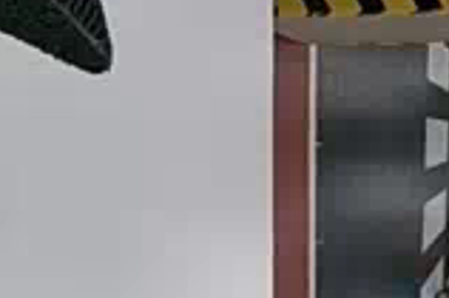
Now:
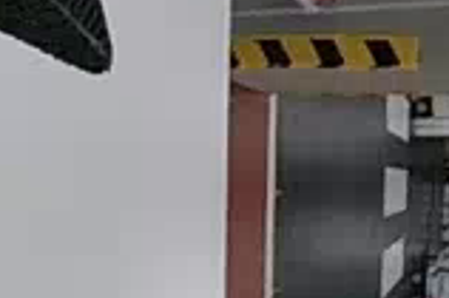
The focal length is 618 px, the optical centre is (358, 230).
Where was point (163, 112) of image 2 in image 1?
[206, 55]
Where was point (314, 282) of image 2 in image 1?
[354, 235]
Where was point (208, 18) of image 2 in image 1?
out of view
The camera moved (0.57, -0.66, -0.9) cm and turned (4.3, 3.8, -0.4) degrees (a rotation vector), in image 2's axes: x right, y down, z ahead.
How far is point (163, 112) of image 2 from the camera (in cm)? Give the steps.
Match in image 1: (206, 55)
Lens distortion: small
Without the rotation = (206, 55) rotated by (-4.3, -3.8, 0.4) degrees = (166, 100)
Parallax in y = 100 − 112 = -12 px
Pixels from centre = 100 − 230 = -130 px
Depth = (focal length × move down − pixels from centre × move ahead) / parallax = (618 × (-0.66) − (-130) × (-0.9)) / (-12) = (-407.88 − 117) / (-12) = -524.88 / (-12) = 43.7 cm
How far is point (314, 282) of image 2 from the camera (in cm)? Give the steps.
Match in image 1: (354, 235)
Lens distortion: small
Without the rotation = (354, 235) rotated by (-4.3, -3.8, 0.4) degrees = (313, 281)
Parallax in x = 313 − 314 = -1 px, too small to triangulate
Depth by eye ≈ 408.9 cm
